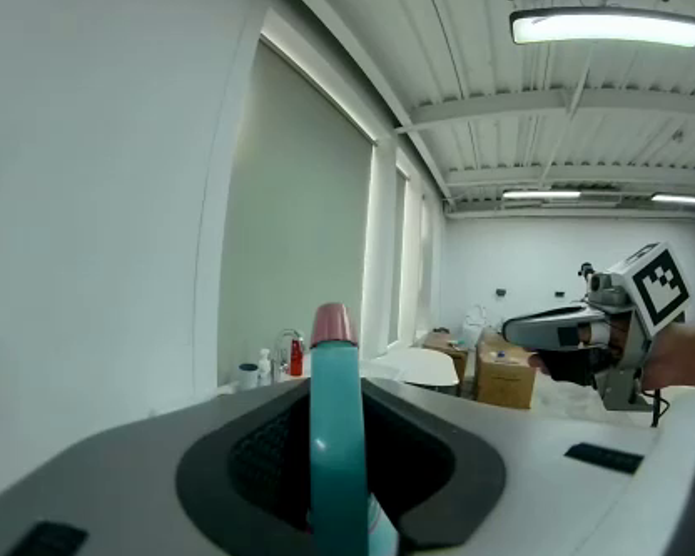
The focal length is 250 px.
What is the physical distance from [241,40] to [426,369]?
2.27 m

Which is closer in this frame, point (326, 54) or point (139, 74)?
point (139, 74)

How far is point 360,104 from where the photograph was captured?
5.345 feet

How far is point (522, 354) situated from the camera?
2.44 metres

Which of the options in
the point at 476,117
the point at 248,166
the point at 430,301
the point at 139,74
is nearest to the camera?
the point at 139,74

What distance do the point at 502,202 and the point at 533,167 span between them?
1336mm

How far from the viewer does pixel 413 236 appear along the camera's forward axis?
3122 millimetres

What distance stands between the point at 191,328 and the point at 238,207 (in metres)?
0.55

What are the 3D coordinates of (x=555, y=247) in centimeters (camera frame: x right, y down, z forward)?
(398.4, -50.0, 403.3)

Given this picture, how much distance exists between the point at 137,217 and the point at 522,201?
17.723 ft

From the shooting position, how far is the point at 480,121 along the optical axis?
218.6cm

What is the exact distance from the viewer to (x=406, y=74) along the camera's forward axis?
1.64 m

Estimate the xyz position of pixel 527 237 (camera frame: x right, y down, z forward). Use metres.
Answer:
(3.493, -0.721, 4.278)

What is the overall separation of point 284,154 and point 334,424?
1403 mm

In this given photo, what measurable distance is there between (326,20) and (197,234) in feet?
4.41

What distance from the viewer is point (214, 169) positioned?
760 mm

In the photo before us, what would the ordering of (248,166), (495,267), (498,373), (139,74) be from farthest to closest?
(495,267)
(498,373)
(248,166)
(139,74)

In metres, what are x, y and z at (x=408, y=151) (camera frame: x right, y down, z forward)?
(0.688, -1.407, 2.558)

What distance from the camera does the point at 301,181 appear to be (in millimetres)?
1379

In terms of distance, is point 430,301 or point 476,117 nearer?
point 476,117

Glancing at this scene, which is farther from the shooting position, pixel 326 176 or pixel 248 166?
pixel 326 176

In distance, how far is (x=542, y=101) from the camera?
4.973 feet

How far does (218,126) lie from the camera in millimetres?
739
